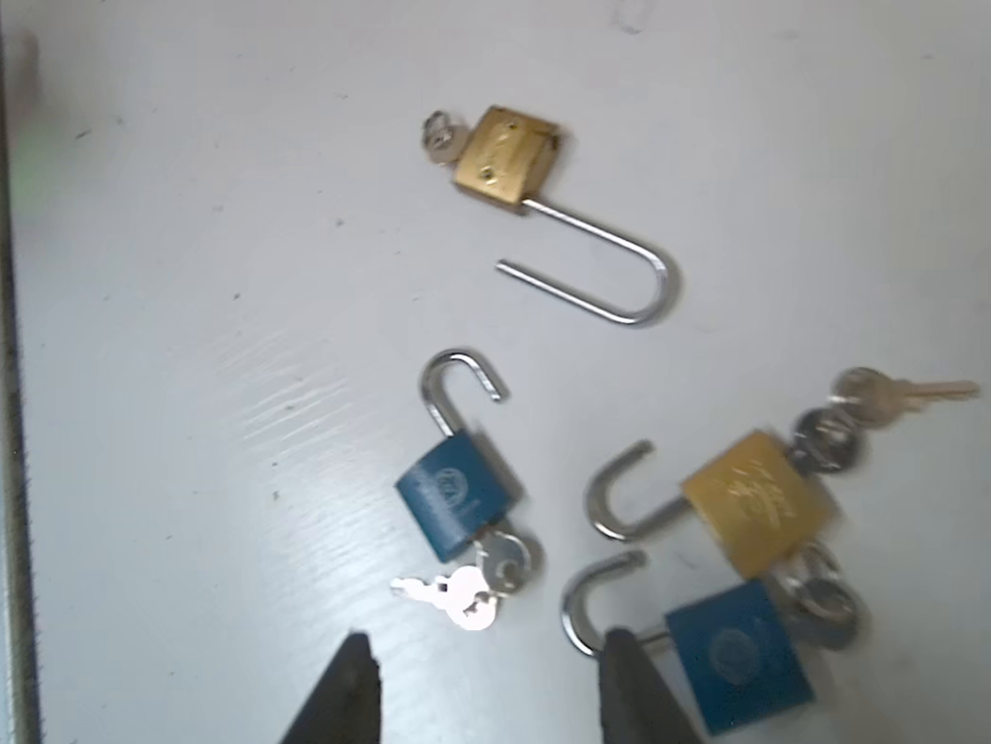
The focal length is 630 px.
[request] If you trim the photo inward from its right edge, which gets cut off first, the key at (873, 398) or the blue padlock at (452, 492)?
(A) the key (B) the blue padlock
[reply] (A)
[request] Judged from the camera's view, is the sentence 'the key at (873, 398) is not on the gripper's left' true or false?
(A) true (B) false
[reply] (A)
